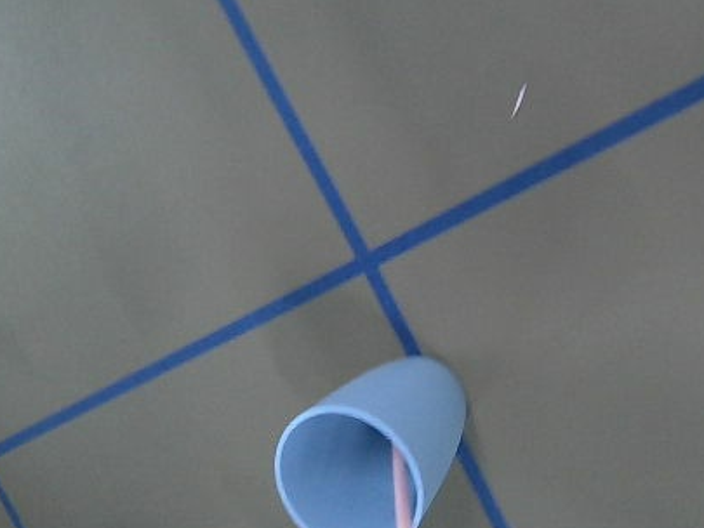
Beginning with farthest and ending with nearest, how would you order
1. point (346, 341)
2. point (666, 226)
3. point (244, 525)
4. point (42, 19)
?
point (244, 525)
point (42, 19)
point (346, 341)
point (666, 226)

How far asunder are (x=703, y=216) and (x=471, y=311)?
0.430 ft

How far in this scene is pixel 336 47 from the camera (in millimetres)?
442

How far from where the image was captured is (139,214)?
1.741 feet

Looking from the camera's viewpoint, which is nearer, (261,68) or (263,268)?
(261,68)

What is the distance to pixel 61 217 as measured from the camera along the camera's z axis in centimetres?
56.1

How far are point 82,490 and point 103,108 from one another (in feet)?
0.97

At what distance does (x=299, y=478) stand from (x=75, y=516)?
0.30 m

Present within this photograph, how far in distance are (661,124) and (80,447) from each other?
18.43 inches

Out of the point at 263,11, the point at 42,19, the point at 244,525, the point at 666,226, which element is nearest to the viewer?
the point at 666,226

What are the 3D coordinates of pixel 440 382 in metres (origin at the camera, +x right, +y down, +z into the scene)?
(0.048, 0.065, 0.435)

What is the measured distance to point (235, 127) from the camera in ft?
1.58

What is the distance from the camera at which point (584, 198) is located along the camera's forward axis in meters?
0.40

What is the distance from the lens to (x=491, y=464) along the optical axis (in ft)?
1.52

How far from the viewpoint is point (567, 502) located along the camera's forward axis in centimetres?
44.7

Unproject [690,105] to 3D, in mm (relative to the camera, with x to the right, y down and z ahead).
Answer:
(158, -74, 371)

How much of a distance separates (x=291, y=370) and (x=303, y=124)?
0.15m

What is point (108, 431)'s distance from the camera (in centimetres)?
59.4

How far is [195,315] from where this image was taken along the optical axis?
1.742 feet

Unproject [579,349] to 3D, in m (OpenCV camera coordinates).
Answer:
(0.122, 0.046, 0.423)

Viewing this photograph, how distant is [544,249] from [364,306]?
0.12m

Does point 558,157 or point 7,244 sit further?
point 7,244
